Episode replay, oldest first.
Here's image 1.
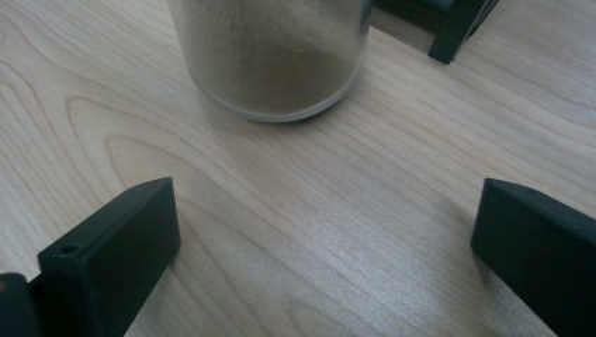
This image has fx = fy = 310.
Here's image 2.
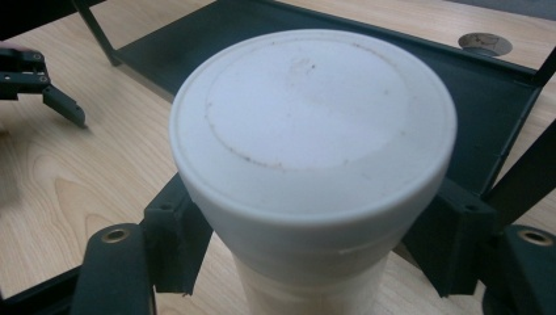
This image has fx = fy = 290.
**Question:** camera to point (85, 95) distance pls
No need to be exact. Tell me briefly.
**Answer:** I'd estimate 23 centimeters.

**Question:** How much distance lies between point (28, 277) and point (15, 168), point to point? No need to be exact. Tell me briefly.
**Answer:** Looks like 9 centimeters.

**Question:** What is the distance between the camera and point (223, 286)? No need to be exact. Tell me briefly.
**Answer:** 12 centimeters, roughly.

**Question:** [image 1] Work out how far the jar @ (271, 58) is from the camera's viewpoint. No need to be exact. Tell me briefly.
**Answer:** Depth: 6 centimeters.

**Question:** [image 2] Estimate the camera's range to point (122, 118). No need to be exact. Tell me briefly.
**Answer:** Maybe 20 centimeters.

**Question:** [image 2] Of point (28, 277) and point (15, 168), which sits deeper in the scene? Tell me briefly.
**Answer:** Point (15, 168) is the farther one.

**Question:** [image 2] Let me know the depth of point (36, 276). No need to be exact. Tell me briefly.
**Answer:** It's about 13 centimeters away.

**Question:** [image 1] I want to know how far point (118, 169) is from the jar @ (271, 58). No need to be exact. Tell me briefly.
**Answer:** Around 5 centimeters.

